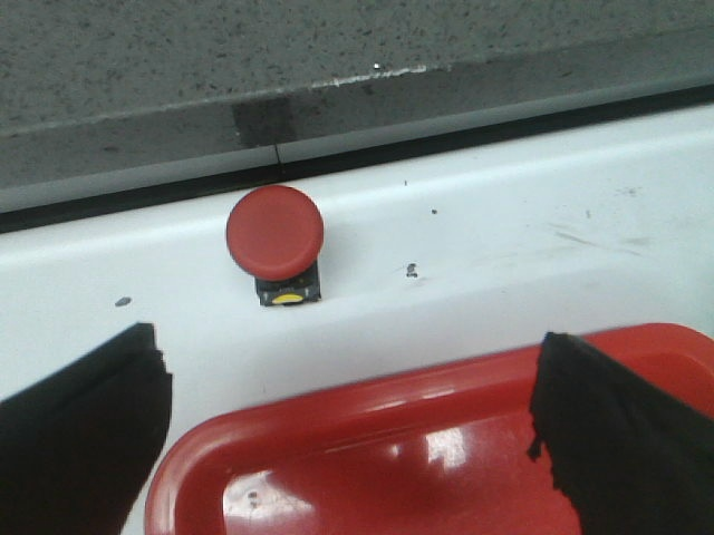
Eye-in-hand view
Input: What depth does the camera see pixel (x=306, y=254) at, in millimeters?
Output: 214 mm.
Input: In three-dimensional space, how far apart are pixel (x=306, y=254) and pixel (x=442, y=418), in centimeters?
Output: 10.3 cm.
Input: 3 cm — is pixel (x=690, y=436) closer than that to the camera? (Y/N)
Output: N.
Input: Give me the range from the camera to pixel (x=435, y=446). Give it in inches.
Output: 10.1 in.
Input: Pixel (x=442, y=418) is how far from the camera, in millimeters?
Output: 252 mm.
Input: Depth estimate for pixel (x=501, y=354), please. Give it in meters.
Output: 0.242 m.
